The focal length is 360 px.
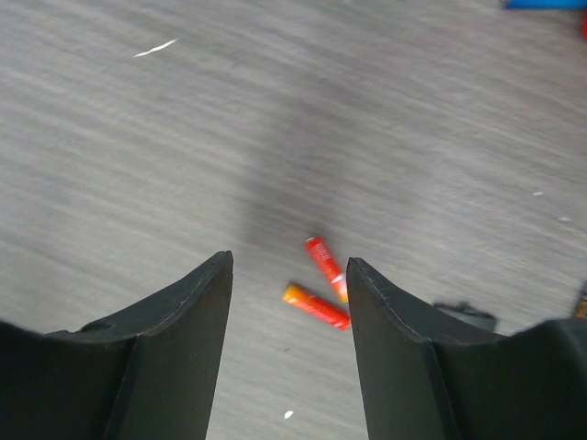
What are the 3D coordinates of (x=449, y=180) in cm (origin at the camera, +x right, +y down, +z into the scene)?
(8.9, -2.3, 20.5)

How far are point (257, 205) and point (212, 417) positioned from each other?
0.473 ft

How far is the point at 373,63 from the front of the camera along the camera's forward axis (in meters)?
0.200

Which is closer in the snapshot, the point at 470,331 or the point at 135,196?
the point at 470,331

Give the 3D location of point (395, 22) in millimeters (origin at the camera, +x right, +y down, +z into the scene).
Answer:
(56, -108, 196)

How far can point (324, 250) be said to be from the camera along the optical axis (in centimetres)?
20.8

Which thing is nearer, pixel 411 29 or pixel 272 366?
pixel 411 29

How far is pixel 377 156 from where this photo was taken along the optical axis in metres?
0.207

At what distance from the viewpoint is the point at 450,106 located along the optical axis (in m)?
0.200

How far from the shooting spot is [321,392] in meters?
0.229

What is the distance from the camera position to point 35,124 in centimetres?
21.8

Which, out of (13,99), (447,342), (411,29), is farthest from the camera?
(13,99)

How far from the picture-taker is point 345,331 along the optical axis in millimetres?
222

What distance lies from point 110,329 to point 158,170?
16.1 centimetres

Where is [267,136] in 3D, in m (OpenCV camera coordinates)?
(-0.015, -0.048, 0.209)

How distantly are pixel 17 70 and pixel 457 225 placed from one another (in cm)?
27.5

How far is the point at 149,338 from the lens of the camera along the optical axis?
0.218 ft

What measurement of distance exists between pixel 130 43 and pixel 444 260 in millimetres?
222

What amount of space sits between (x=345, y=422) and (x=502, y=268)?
13.6cm

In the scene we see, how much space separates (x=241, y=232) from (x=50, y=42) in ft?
0.518

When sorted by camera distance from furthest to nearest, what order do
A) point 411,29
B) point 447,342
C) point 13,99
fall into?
point 13,99
point 411,29
point 447,342

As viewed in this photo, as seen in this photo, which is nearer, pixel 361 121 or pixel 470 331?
pixel 470 331

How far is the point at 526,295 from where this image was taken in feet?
0.693
